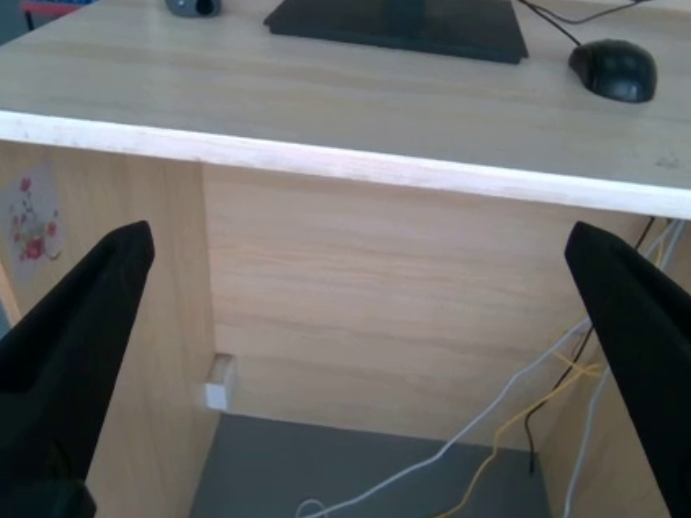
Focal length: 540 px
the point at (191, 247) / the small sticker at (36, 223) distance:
36.1 cm
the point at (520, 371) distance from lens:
102.2 cm
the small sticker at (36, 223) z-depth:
44.1 cm
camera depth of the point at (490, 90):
38.0 cm
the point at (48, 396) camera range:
7.5 cm
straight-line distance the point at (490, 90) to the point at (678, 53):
24.7 cm
